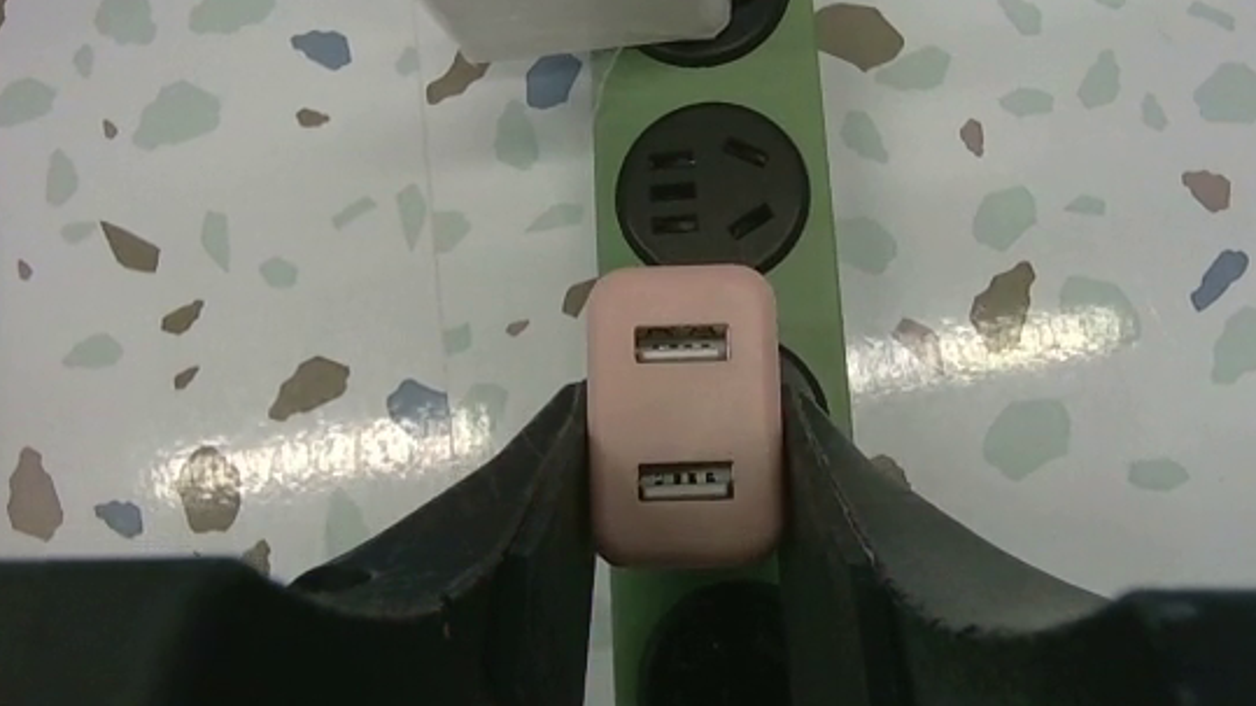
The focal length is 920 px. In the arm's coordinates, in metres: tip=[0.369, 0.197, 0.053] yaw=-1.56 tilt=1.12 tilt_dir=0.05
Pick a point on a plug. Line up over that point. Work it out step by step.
Plug: pixel (686, 366)
Where the gripper would land: (687, 410)
Error right in the picture ≈ 0.002 m
Error up in the picture ≈ 0.002 m
Picture right, in the arm's axes = (cos(yaw), sin(yaw)) = (cos(-1.56), sin(-1.56)) = (0.011, -1.000)
Picture up, in the arm's axes = (-sin(yaw), cos(yaw)) = (1.000, 0.011)
Move = error right × picture right + error up × picture up = 0.002 × (0.011, -1.000) + 0.002 × (1.000, 0.011) = (0.002, -0.002) m
Target = tip + move = (0.369, 0.197) + (0.002, -0.002) = (0.371, 0.195) m
Distance to move = √(0.002² + (-0.002)²) = 0.003 m
Lined up already (within 0.02 m)? 0.003 < 0.02, so yes
